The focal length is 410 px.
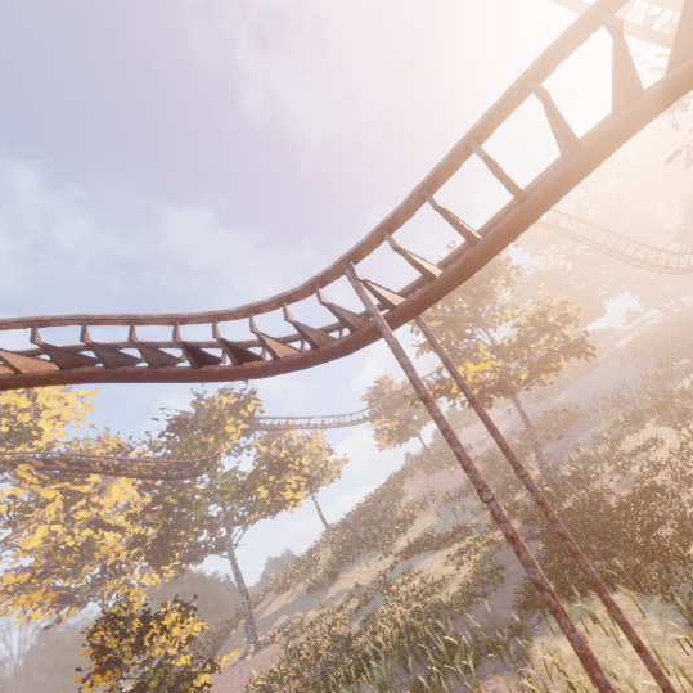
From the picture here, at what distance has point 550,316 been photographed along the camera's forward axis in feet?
85.4

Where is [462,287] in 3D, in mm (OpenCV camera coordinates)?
(7385, -3800, 25652)

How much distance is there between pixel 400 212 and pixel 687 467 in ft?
62.4

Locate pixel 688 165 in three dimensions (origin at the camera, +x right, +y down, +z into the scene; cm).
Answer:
(1557, -826, 1768)

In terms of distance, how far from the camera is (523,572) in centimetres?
1692

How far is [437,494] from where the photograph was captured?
3965cm

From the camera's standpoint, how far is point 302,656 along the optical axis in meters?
22.5

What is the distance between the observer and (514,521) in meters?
24.1

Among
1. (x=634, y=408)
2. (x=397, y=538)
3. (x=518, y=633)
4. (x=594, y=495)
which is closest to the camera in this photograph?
(x=518, y=633)

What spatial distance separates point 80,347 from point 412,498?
39446mm

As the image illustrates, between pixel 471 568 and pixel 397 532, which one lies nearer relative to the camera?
pixel 471 568

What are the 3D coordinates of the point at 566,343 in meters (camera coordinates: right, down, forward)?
(13.99, -0.21, 25.56)

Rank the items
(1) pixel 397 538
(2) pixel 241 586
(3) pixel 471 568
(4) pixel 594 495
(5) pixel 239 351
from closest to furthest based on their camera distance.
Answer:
(5) pixel 239 351 → (4) pixel 594 495 → (3) pixel 471 568 → (2) pixel 241 586 → (1) pixel 397 538

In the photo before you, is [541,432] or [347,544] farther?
[347,544]

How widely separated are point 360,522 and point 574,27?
48.3 metres

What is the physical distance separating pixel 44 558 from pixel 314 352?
40054 mm

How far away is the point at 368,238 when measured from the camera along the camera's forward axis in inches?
253

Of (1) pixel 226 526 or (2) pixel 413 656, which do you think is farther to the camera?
(1) pixel 226 526

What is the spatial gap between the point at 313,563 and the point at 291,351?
41.8 m

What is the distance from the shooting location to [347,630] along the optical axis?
2407cm

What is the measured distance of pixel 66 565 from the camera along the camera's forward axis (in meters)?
38.6

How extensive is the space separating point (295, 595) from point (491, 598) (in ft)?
88.4

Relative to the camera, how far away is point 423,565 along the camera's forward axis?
26.8m
